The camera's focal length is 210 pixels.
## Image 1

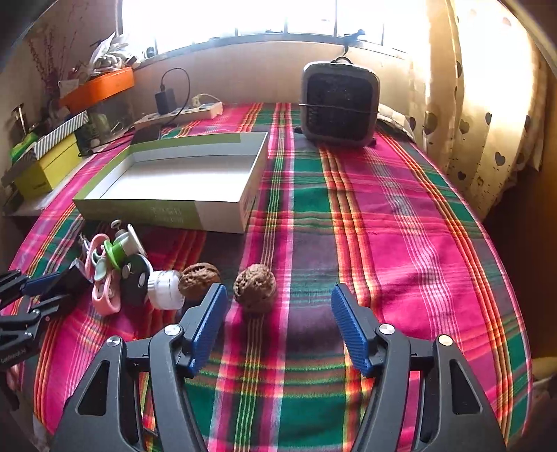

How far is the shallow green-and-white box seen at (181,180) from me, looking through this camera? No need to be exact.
10 in.
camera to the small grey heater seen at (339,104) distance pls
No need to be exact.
10 in.
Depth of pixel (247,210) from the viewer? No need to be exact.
7 in.
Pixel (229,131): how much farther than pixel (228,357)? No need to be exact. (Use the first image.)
10 in.
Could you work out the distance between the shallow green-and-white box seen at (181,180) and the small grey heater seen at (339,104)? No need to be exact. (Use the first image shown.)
9 in.
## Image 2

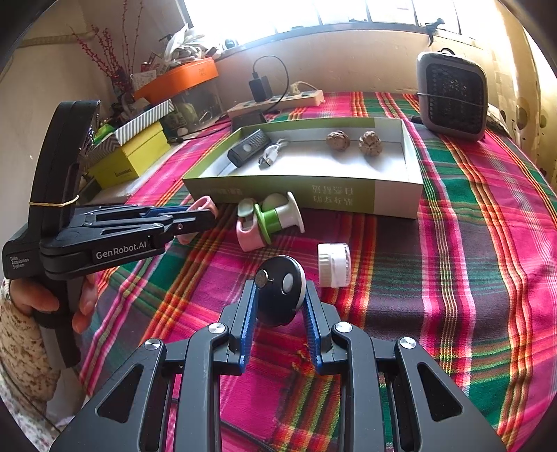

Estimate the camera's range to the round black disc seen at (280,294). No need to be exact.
4 in.
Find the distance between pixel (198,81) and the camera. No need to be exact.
19 in.
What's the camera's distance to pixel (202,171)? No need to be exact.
10 in.
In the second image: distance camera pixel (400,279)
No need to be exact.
5 in.
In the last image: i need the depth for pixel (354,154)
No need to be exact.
9 in.
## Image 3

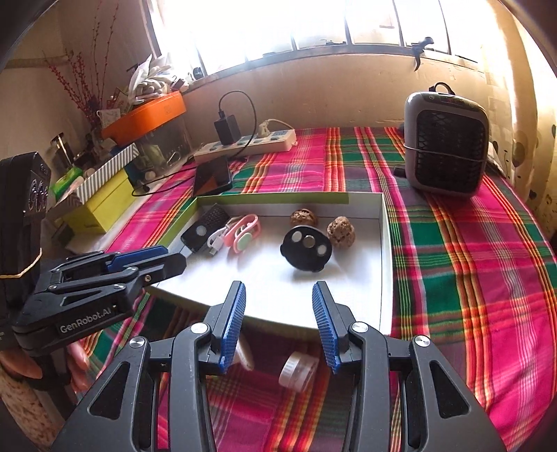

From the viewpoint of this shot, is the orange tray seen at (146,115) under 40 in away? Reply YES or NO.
YES.
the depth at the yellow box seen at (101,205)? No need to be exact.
14 in.
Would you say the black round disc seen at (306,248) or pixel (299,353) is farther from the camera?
The black round disc seen at (306,248).
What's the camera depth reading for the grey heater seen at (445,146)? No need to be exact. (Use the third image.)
7 in.
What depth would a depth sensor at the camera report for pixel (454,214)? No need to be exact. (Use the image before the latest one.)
5 in.
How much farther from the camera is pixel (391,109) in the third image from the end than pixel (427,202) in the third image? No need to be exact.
6 in.
